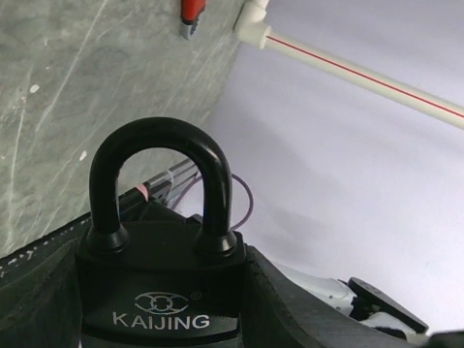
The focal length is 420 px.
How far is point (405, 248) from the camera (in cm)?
76.9
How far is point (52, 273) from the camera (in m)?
0.108
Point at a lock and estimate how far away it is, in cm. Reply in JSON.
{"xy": [160, 268], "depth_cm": 12.3}
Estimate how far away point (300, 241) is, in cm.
81.6
